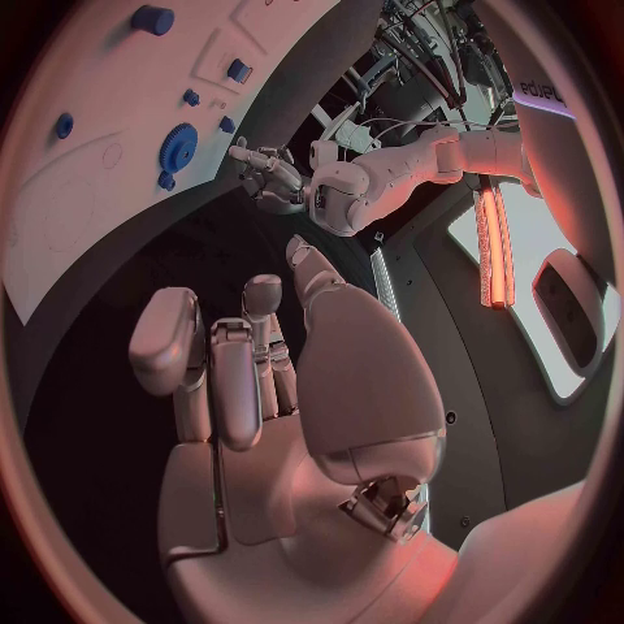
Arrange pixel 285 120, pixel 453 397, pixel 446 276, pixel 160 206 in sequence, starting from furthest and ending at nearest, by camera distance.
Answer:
pixel 446 276
pixel 453 397
pixel 285 120
pixel 160 206

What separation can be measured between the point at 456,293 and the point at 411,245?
1059 mm

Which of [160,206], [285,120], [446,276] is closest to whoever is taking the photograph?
[160,206]

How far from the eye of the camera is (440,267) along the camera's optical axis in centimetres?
172.6

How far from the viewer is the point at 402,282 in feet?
6.980

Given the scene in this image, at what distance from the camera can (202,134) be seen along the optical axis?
186mm

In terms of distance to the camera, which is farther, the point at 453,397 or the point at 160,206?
the point at 453,397

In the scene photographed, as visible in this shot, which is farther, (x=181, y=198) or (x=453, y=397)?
(x=453, y=397)

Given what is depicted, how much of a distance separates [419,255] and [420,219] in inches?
27.91

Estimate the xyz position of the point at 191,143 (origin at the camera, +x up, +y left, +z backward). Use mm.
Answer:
(179, 153, -163)

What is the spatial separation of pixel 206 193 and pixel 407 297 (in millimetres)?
2187

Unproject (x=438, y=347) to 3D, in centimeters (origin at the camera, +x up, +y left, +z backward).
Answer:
(-27.5, -125.9, -139.2)

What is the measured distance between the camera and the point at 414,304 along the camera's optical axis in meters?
1.827

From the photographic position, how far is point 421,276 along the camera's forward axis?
6.231 ft

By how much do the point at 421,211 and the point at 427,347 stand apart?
6.621ft

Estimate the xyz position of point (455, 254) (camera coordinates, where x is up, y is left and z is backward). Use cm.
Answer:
(54.8, -176.1, -160.1)

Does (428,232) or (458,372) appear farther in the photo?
(428,232)

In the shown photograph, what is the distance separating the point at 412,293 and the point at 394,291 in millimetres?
286

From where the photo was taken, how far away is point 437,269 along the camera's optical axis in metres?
1.742

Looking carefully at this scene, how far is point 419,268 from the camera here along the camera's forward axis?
6.504 ft

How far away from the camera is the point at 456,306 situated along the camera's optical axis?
138.8cm

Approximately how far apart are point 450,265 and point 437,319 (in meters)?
0.589

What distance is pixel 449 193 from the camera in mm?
2021
